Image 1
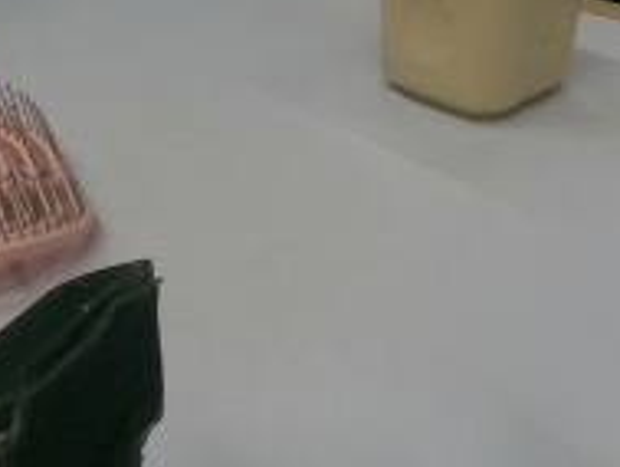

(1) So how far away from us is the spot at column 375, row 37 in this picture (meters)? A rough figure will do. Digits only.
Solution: 0.45
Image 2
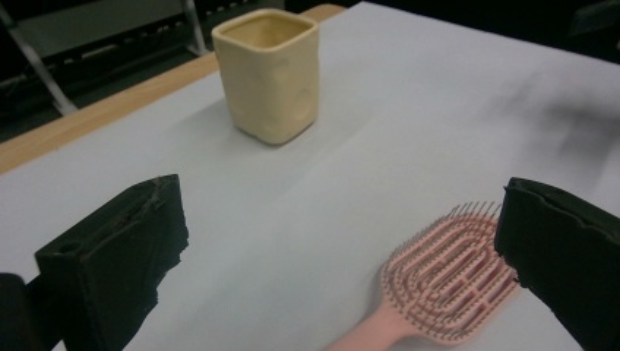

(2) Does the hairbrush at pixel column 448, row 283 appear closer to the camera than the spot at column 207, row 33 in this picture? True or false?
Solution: True.
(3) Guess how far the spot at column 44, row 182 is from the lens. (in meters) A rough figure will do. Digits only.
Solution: 0.32
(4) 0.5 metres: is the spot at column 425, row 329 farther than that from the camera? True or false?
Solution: False.
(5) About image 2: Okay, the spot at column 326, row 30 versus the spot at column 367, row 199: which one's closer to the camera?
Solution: spot at column 367, row 199
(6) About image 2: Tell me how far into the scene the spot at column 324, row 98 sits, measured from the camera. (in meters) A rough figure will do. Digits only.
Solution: 0.41
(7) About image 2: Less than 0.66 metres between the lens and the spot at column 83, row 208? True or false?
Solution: True.
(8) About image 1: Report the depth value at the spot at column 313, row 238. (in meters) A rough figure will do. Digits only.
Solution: 0.27
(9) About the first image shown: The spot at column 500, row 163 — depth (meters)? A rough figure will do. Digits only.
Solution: 0.31
